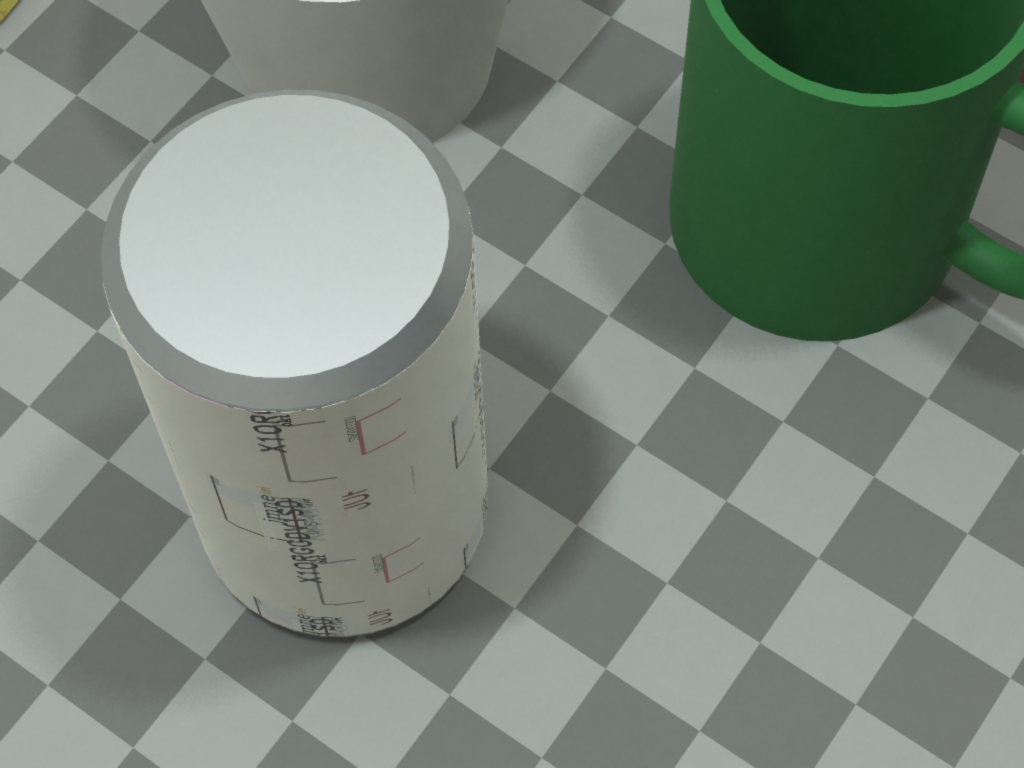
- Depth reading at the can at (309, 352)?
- 34.2 cm
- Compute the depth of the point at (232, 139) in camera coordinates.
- 36.2 cm
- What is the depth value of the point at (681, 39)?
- 52.0 cm
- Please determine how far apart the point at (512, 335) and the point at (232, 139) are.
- 13.4 cm
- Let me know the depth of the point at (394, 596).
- 42.9 cm
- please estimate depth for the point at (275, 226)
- 35.3 cm
